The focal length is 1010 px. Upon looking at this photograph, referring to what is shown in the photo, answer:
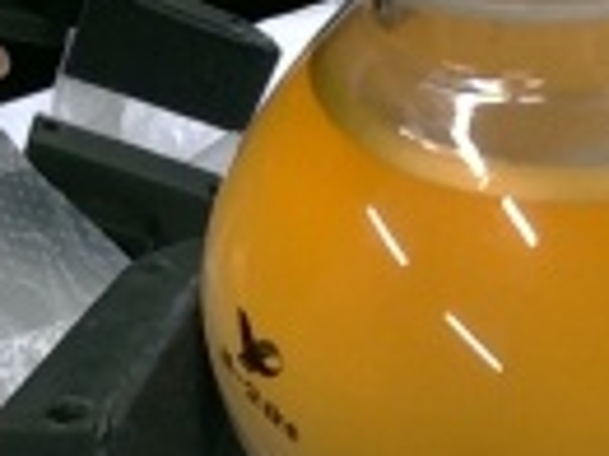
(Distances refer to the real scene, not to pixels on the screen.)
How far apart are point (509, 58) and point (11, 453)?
4.3cm

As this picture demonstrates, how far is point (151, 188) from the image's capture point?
0.17 m

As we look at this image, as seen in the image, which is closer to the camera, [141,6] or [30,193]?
[30,193]

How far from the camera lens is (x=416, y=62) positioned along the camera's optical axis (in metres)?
0.07

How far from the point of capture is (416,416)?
0.210 feet

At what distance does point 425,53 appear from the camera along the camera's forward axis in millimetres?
67

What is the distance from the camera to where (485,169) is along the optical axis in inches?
2.52

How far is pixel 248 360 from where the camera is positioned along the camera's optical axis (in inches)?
2.94

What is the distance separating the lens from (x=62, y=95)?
23.0 cm

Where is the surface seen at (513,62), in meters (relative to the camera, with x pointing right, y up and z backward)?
(0.014, 0.011, -0.064)

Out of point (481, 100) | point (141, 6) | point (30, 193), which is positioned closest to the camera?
point (481, 100)

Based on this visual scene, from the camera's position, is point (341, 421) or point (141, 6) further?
point (141, 6)

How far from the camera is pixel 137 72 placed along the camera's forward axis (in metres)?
0.23

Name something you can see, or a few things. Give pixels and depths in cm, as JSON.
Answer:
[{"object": "bottle", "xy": [578, 360], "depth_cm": 6.0}]

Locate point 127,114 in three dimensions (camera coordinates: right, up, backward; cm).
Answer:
(-3.9, 2.6, -23.9)

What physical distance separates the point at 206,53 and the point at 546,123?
0.17 m

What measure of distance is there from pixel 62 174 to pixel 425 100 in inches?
4.23
